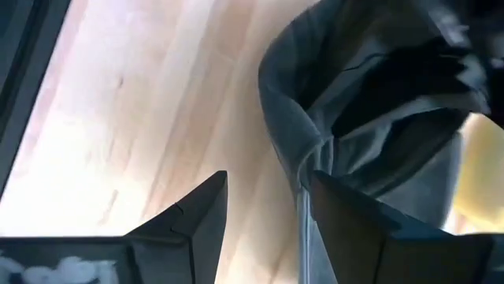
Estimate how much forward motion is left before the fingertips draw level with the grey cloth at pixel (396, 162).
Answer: Roughly 74 millimetres ahead of the tips.
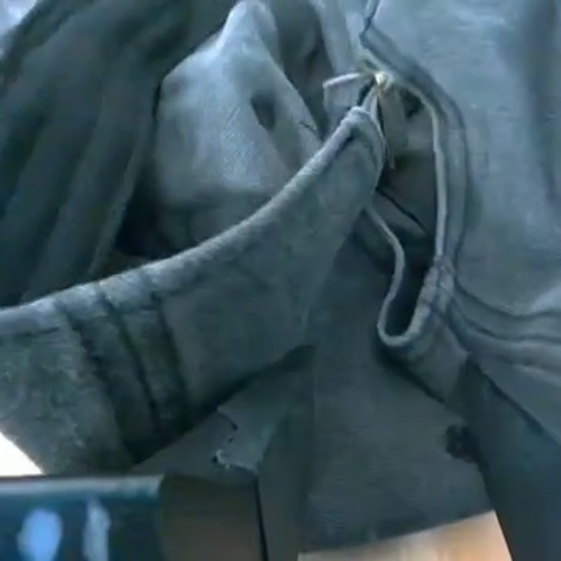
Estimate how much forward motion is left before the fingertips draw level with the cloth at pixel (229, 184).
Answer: Roughly 13 millimetres ahead of the tips.
